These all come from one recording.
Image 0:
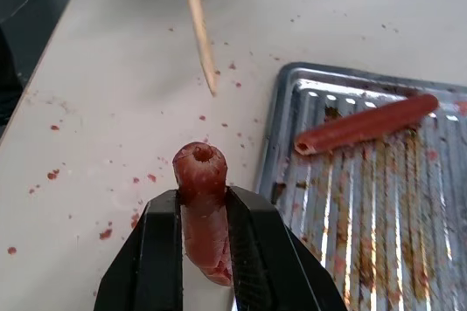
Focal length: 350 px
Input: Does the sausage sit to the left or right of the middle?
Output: right
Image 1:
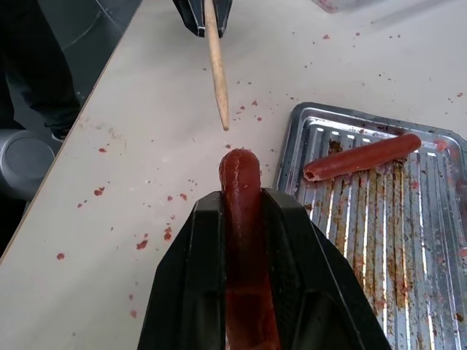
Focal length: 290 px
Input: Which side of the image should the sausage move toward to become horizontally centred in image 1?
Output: left
